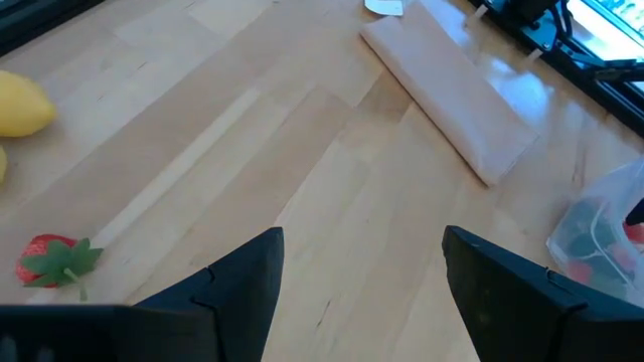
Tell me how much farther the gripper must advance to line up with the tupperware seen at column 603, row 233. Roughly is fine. about 17 cm
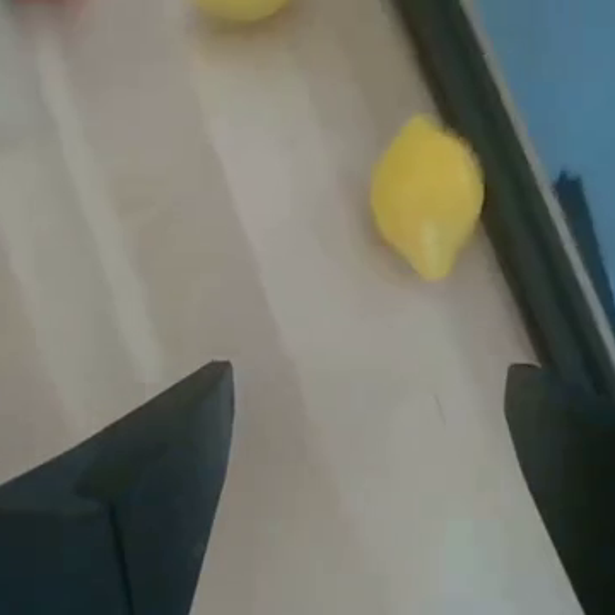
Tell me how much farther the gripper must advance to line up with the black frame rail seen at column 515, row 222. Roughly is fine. about 14 cm
